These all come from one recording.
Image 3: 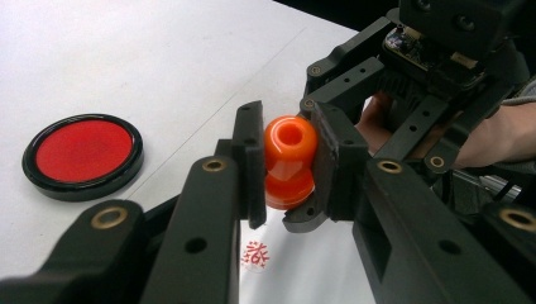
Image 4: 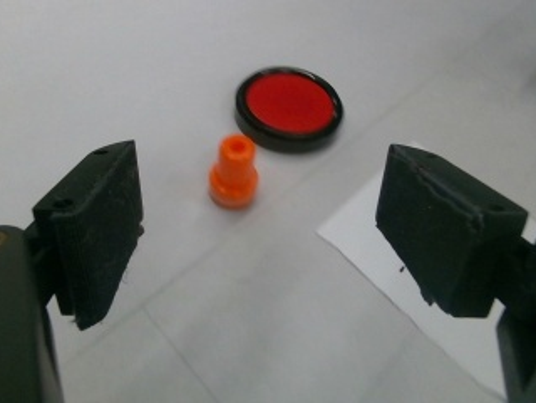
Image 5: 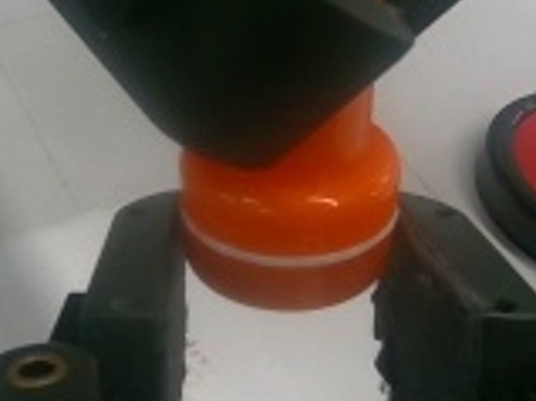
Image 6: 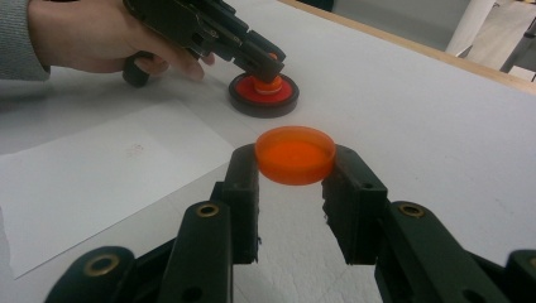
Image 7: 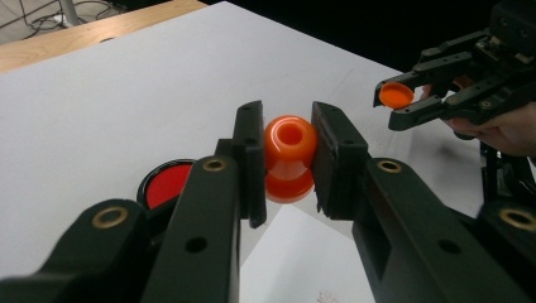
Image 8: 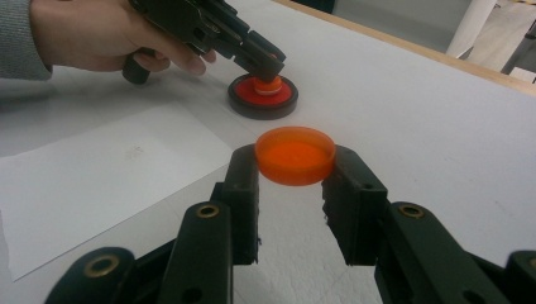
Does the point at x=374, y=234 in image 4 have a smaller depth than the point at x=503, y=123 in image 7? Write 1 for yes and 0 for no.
1
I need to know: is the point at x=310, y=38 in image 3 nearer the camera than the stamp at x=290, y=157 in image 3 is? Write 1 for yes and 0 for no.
0
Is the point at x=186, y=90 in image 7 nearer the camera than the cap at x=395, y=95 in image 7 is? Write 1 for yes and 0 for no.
0
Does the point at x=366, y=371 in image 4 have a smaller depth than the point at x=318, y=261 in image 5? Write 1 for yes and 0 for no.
0
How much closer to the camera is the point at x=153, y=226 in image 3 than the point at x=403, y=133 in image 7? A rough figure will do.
28 centimeters
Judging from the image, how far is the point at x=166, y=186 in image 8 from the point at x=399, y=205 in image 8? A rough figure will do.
16 centimeters
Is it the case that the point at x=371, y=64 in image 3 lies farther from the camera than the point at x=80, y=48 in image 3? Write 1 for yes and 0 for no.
0
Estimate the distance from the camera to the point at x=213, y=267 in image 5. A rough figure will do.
9 centimeters
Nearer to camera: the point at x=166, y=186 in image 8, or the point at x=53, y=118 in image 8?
the point at x=166, y=186 in image 8
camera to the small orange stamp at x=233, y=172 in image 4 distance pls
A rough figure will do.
18 centimeters
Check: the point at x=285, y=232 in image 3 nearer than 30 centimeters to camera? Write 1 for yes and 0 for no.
1
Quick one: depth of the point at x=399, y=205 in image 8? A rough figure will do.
7 centimeters
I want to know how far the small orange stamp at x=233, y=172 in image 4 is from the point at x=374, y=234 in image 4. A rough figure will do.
8 centimeters
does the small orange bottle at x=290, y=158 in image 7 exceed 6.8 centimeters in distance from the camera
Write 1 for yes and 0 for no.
1
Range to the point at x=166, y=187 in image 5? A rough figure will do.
20 centimeters
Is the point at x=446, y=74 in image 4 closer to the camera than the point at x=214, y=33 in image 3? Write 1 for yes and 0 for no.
1
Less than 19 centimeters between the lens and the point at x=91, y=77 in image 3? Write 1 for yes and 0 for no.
0
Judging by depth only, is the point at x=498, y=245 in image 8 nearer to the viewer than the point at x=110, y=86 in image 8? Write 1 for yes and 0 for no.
1
